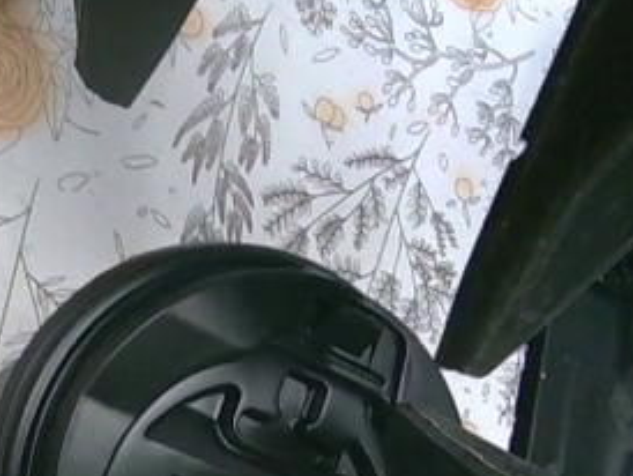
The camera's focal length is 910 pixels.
Point (56, 125) is how far from the camera?
A. 49.2 cm
B. 27.3 cm
Answer: B
Let me know the depth of point (301, 444).
A. 15.7 cm
B. 29.0 cm
Answer: A
Along the viewing direction, how far away is point (497, 206)?
A. 11.8 cm
B. 5.5 cm
C. 25.6 cm
Answer: A
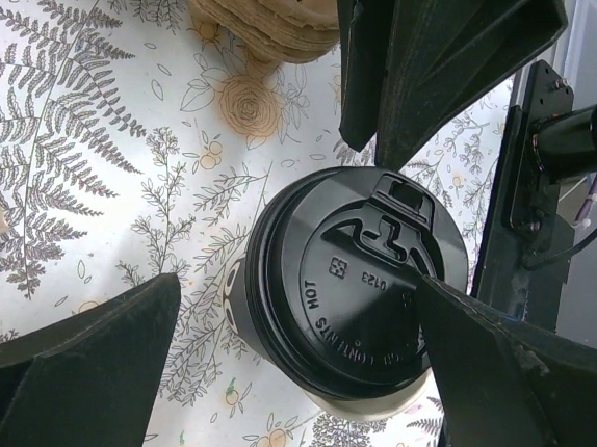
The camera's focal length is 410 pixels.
Point (587, 371) is how far from the camera?
A. 3.5 cm
B. 6.2 cm
Answer: B
Let me know the depth of point (274, 311).
A. 7.8 cm
B. 13.2 cm
C. 4.6 cm
Answer: B
Along the viewing direction, how far away is point (342, 280)?
A. 14.1 cm
B. 7.7 cm
C. 46.5 cm
D. 25.6 cm
Answer: A
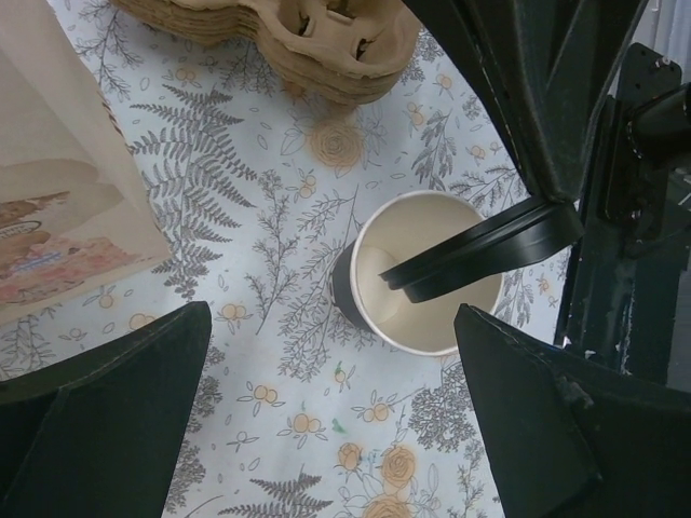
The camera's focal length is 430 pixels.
Point (618, 440) is how far from the camera?
A. 28.4 cm
B. 13.6 cm
C. 3.1 cm
D. 6.5 cm
Answer: D
Let me know the depth of point (46, 435).
A. 6.7 cm
B. 1.5 cm
C. 3.2 cm
D. 0.7 cm
Answer: A
Along the viewing direction, how far away is point (290, 142)?
A. 49.9 cm
B. 32.6 cm
Answer: B
